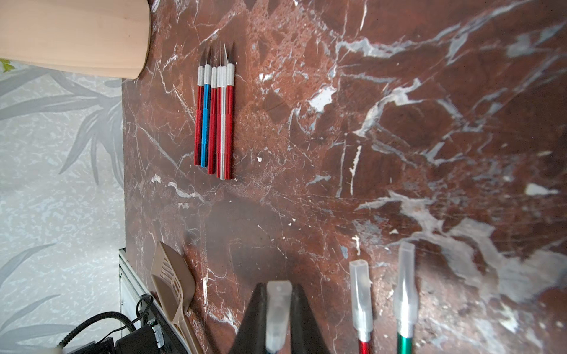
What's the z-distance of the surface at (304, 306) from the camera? ~3.0 inches
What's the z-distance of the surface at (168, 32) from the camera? ~12.1 inches
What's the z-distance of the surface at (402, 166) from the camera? ~4.7 inches
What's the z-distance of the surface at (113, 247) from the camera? ~22.5 inches
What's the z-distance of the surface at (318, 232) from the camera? ~6.2 inches
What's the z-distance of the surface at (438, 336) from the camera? ~4.4 inches
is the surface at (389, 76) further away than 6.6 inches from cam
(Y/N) N
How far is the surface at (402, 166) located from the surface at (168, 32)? ~14.5 inches
